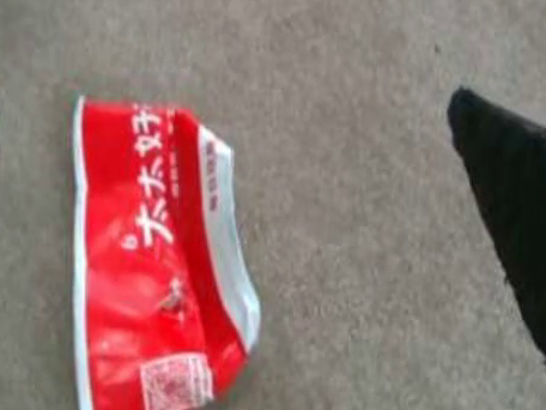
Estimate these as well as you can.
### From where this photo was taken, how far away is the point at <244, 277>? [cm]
Approximately 31.1 centimeters

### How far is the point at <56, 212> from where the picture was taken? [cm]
Approximately 35.5 centimeters

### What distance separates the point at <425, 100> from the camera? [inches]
Approximately 20.2 inches

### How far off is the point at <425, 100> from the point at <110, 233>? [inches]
Approximately 11.6 inches

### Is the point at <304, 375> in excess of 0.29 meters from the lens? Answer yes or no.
Yes

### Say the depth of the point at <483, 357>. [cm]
Approximately 42.3 centimeters

